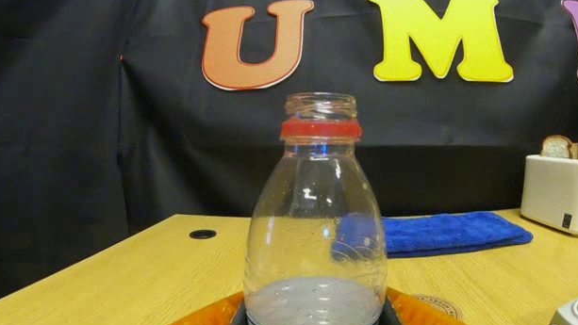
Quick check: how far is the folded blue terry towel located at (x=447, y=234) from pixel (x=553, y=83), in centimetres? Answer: 53.2
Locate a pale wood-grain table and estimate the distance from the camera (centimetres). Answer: (x=131, y=288), 32.7cm
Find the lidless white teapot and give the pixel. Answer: Not found
